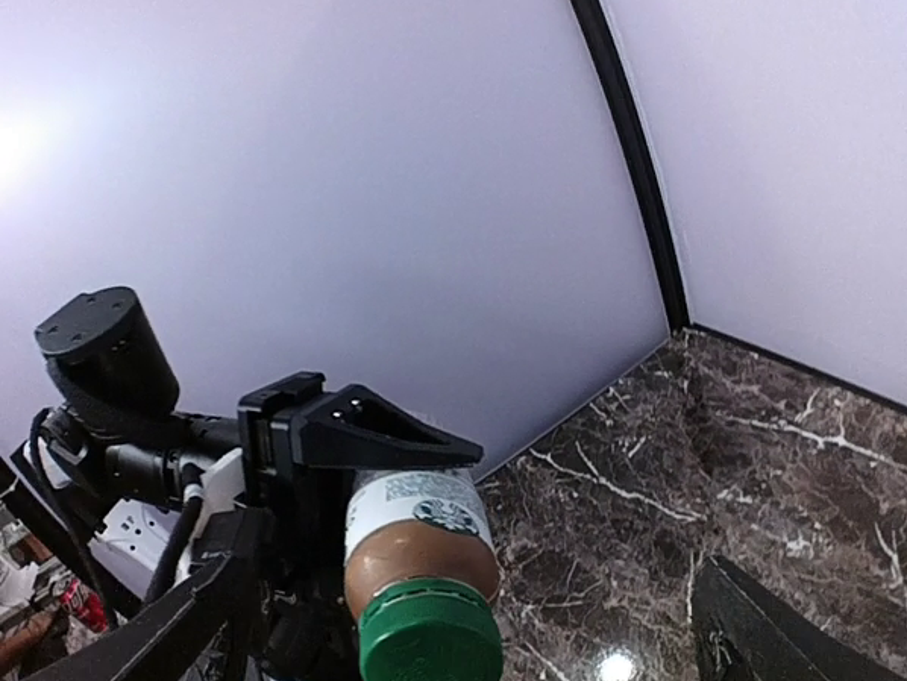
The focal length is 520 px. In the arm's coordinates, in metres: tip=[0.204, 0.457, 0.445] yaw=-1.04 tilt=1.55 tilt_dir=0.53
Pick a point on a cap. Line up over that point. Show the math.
Cap: at (429, 639)
Going straight down, the gripper lands: below the picture
Error right in the picture ~ -0.023 m
Error up in the picture ~ 0.010 m
Picture right, in the arm's axes = (cos(yaw), sin(yaw)) = (cos(-1.04), sin(-1.04)) = (0.506, -0.862)
Picture up, in the arm's axes = (-sin(yaw), cos(yaw)) = (0.862, 0.506)
Move = error right * picture right + error up * picture up = -0.023 * (0.506, -0.862) + 0.010 * (0.862, 0.506) = (-0.003, 0.025) m
Target = tip + move = (0.204, 0.457) + (-0.003, 0.025) = (0.201, 0.482) m
Distance to move = sqrt((-0.003)**2 + 0.025**2) = 0.025 m
Lined up before the move (within 0.02 m)? 0.025 >= 0.02, so no
